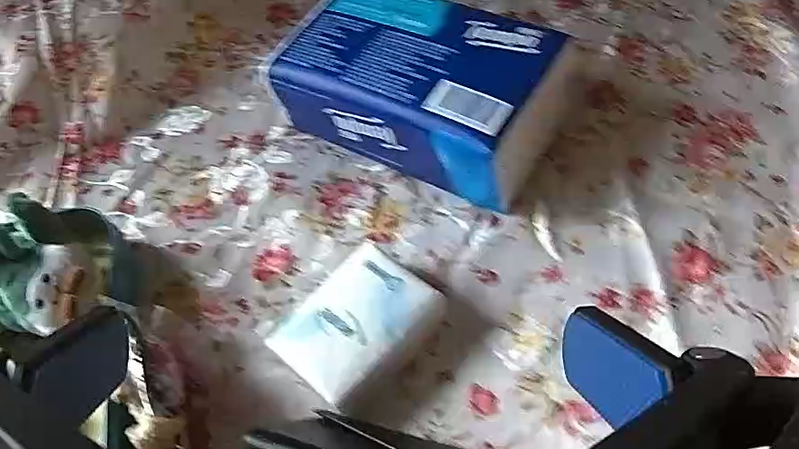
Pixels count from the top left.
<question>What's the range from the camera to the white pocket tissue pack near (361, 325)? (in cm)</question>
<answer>Approximately 30.0 cm</answer>
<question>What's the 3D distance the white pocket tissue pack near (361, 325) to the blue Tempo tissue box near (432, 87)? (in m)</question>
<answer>Approximately 0.122 m</answer>
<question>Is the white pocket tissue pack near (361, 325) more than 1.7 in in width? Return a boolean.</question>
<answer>True</answer>
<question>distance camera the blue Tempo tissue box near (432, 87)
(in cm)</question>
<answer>Approximately 33.8 cm</answer>
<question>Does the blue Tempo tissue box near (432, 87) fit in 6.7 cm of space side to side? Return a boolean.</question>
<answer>False</answer>
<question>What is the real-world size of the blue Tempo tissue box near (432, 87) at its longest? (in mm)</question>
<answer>Approximately 160 mm</answer>
